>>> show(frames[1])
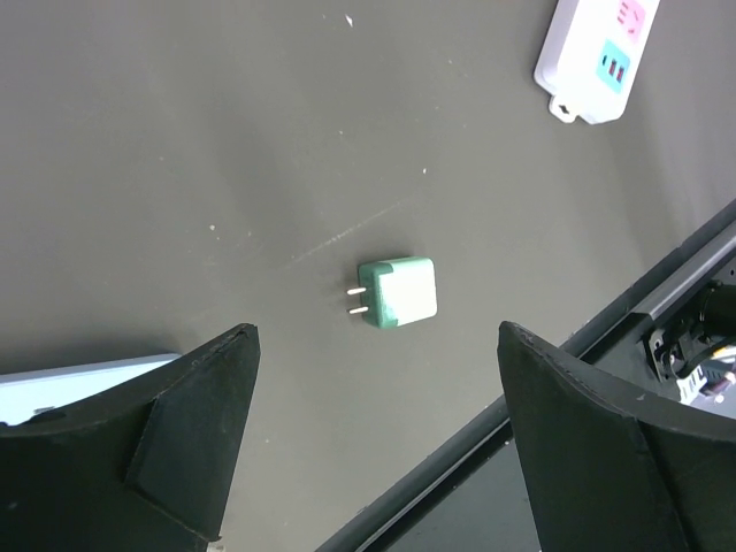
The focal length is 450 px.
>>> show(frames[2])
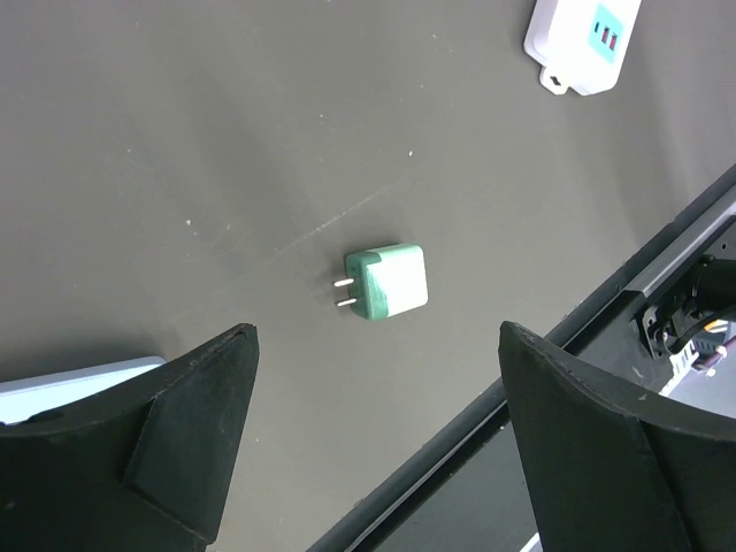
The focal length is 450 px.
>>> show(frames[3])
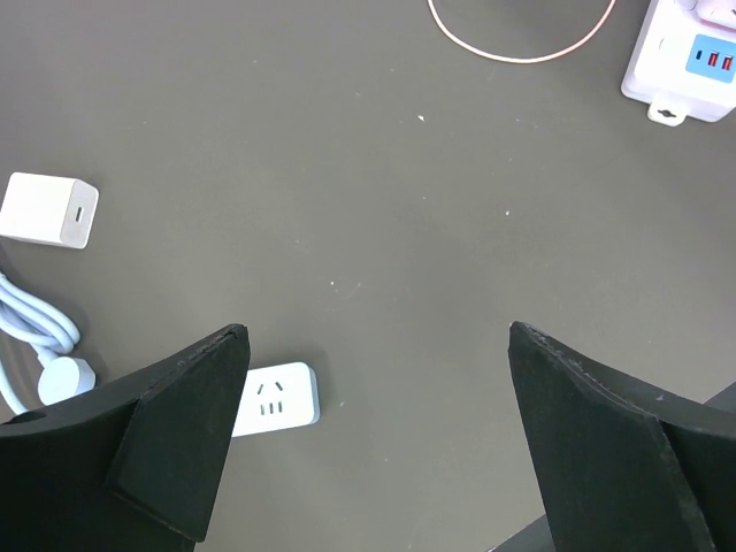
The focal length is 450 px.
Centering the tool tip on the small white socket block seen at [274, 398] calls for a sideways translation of 7.2 cm to the left.
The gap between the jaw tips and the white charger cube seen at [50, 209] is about 33.7 cm.
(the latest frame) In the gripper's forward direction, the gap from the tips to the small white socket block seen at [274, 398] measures 5.6 cm.
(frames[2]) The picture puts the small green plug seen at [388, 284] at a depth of 27.5 cm.
